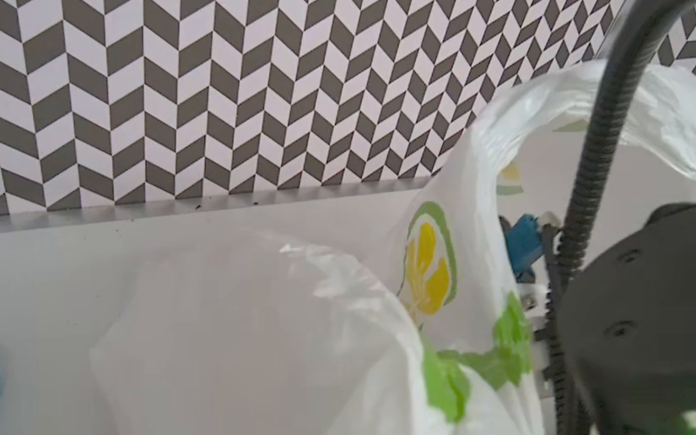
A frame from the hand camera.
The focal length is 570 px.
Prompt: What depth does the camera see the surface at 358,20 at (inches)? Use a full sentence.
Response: The surface at 358,20 sits 20.2 in from the camera.

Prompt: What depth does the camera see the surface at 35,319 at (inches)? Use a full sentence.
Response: The surface at 35,319 sits 14.8 in from the camera.

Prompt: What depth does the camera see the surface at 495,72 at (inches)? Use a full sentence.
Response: The surface at 495,72 sits 25.1 in from the camera.

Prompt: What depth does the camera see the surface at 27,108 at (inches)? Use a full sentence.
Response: The surface at 27,108 sits 16.5 in from the camera.

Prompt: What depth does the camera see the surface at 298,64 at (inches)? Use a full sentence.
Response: The surface at 298,64 sits 20.0 in from the camera.

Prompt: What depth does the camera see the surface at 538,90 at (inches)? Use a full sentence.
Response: The surface at 538,90 sits 7.1 in from the camera.

